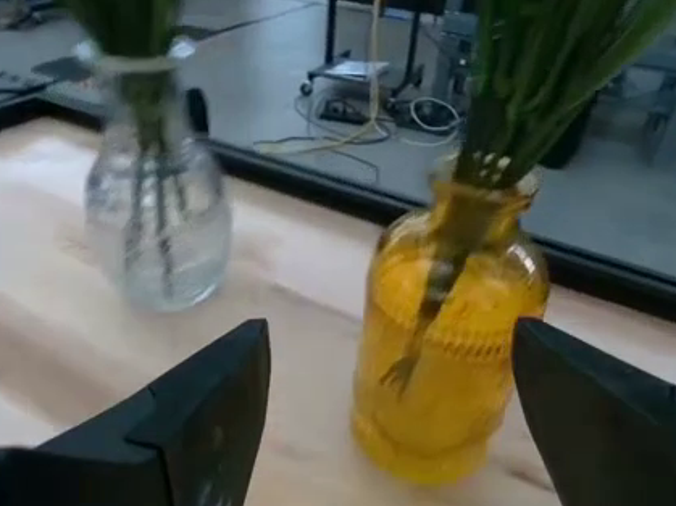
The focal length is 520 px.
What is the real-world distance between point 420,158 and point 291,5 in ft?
9.95

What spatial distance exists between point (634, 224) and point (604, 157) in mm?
704

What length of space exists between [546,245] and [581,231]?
1.95 metres

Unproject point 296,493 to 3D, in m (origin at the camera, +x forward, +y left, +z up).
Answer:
(0.209, 0.017, -0.097)

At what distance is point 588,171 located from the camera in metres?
2.56

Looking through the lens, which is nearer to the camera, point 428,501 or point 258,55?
point 428,501

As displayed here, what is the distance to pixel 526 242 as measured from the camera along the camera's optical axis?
18.2cm

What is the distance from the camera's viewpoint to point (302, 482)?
0.21m

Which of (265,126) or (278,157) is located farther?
(265,126)

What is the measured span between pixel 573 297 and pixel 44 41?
425.1 cm

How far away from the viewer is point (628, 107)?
3384mm

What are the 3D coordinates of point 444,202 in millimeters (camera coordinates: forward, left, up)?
(164, -34, 16)

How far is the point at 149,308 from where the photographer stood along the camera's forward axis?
29.3cm

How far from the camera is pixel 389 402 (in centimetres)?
19.3

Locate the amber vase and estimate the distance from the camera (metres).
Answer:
(447, 348), 0.173 metres

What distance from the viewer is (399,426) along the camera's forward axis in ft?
0.65

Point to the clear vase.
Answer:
(157, 218)

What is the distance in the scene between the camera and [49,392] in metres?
0.24

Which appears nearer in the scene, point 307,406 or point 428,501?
point 428,501
